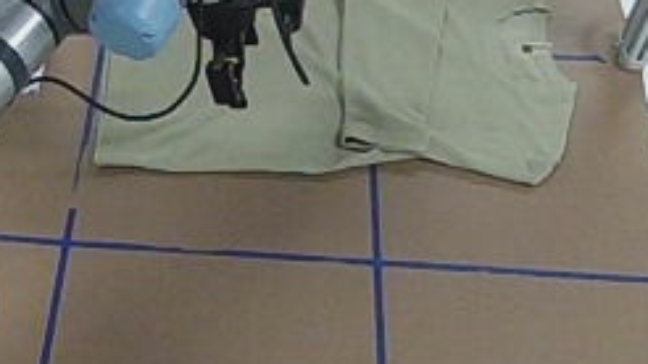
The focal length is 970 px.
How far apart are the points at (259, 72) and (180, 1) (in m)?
0.551
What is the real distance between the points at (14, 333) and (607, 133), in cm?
85.9
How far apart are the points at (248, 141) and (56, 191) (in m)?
0.274
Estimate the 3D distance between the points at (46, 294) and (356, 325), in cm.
38.4
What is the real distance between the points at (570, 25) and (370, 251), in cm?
55.8
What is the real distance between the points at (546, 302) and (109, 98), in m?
0.655
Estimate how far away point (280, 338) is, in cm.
116.5
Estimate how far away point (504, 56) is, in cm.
144.3
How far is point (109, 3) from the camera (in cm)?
86.8
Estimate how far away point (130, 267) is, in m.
1.227
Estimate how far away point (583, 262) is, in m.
1.234
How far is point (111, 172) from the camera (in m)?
1.314
